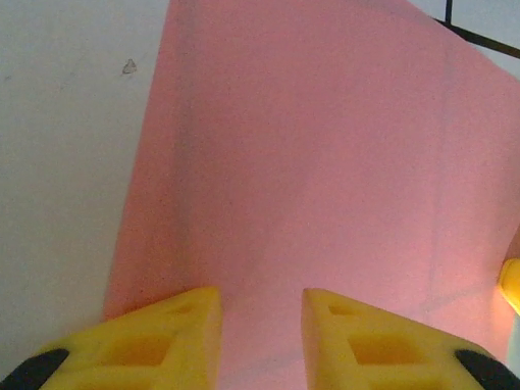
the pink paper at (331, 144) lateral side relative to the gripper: Right
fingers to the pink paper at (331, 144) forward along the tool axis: 34 millimetres
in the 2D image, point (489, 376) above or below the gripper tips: Below
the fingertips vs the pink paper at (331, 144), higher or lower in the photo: Lower
